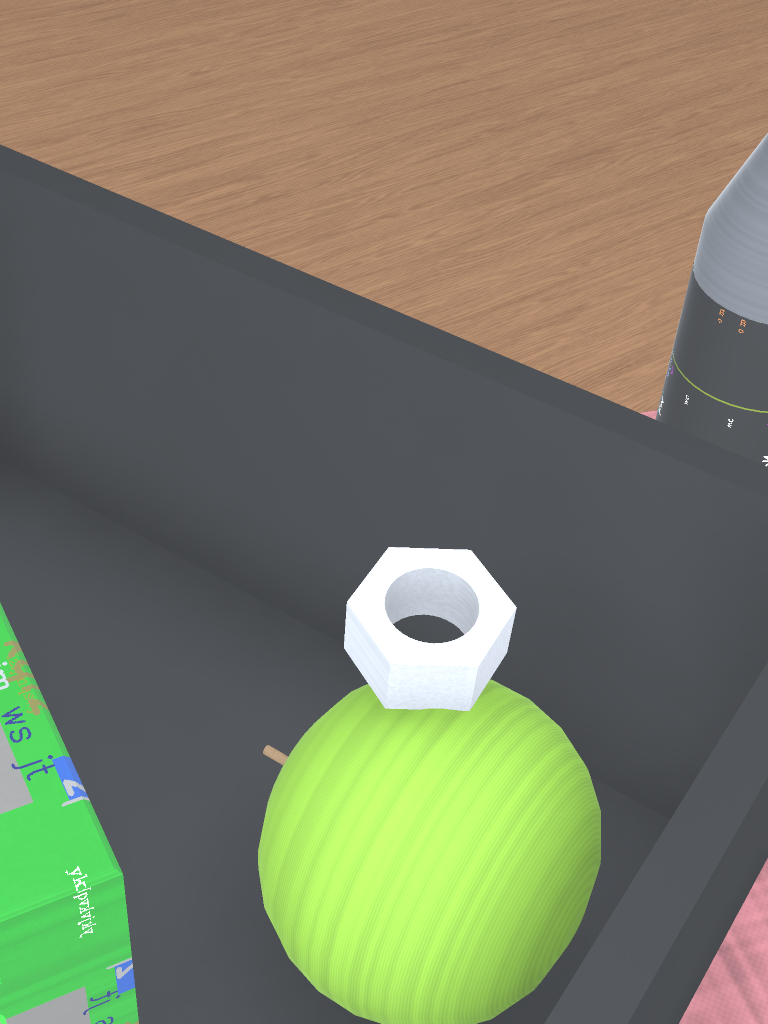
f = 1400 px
Give your best guess for how wide the nut is. In m, please. Reply in plain English. Answer: A gripper closing on the nut needs an opening of about 0.036 m.
How far does the nut lie from the point of view of this shot in m? Reply in plain English. Answer: The depth of the nut is 0.318 m.
